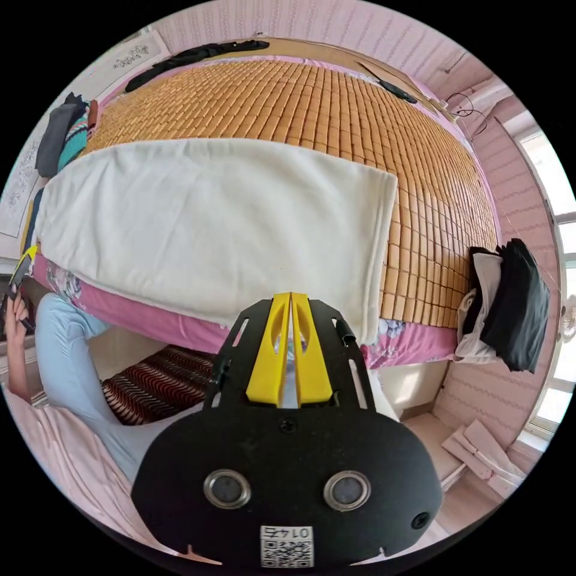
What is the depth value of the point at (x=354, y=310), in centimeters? It's roughly 22.7 centimeters from the lens.
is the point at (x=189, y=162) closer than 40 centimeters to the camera Yes
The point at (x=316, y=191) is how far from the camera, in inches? Around 8.7 inches.
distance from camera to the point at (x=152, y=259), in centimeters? 20.2 centimeters.
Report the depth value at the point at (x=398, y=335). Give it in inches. Somewhere near 10.8 inches.
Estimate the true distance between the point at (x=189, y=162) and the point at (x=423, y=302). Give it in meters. Roughly 0.508 meters.
